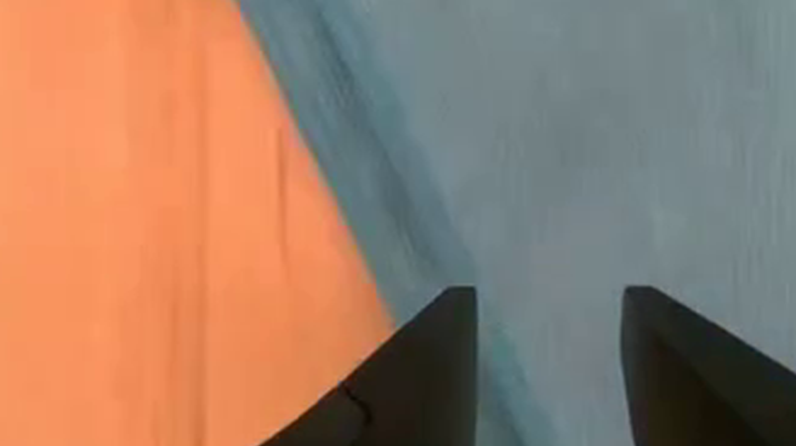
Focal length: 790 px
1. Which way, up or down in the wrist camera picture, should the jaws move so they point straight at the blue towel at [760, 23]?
up
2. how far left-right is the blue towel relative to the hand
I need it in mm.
41 millimeters right
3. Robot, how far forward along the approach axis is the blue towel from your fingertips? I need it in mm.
roughly 56 millimeters
